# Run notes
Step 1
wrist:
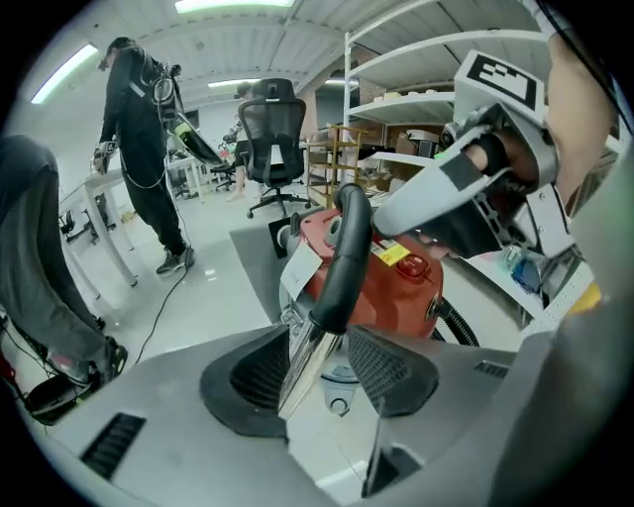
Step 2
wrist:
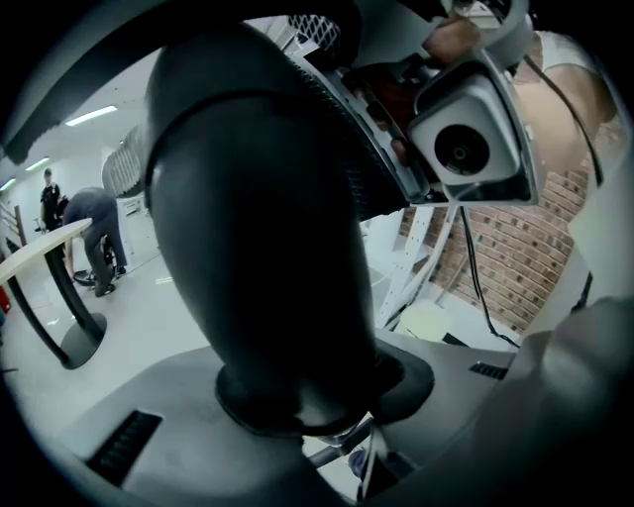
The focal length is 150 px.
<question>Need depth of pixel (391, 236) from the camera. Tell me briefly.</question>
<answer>The depth is 0.68 m.</answer>
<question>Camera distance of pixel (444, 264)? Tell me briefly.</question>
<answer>I'd say 0.89 m.</answer>
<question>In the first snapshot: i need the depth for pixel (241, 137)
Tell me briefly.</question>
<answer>About 1.53 m from the camera.</answer>
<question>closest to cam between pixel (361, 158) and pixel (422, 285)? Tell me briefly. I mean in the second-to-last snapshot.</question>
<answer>Closer: pixel (422, 285)</answer>
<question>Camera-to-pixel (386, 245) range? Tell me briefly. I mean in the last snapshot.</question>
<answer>0.69 m.</answer>
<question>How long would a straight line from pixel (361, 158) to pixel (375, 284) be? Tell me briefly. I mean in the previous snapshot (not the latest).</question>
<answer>Straight line: 1.35 m.</answer>
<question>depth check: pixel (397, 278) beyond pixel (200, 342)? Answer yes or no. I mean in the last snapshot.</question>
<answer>No</answer>
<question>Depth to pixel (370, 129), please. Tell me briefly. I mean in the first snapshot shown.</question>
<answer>1.61 m from the camera.</answer>
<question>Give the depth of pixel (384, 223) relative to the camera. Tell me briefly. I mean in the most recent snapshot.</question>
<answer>0.67 m, roughly.</answer>
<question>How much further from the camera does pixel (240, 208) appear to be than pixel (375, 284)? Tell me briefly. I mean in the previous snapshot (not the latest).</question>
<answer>It's 1.48 m deeper.</answer>
